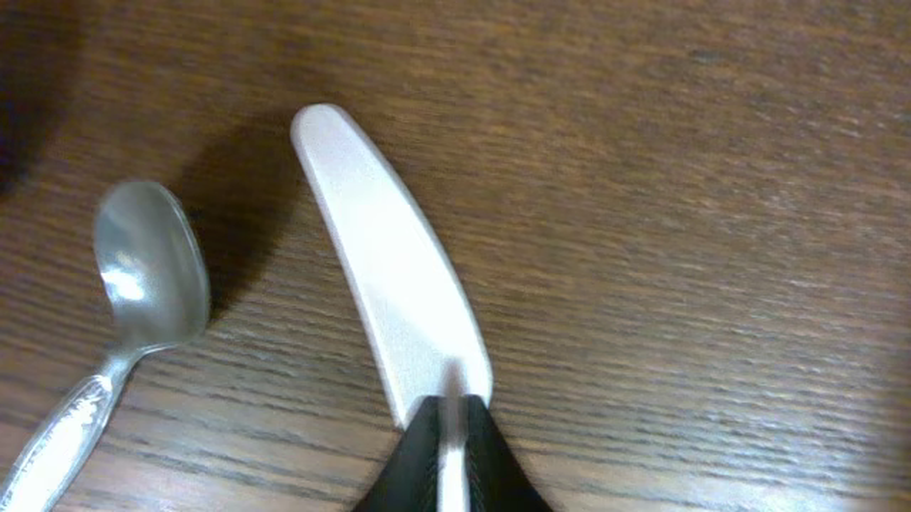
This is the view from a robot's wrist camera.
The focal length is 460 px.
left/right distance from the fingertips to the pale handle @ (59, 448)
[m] left by 0.092 m
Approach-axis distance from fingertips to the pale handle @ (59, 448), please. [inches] 0.2 in
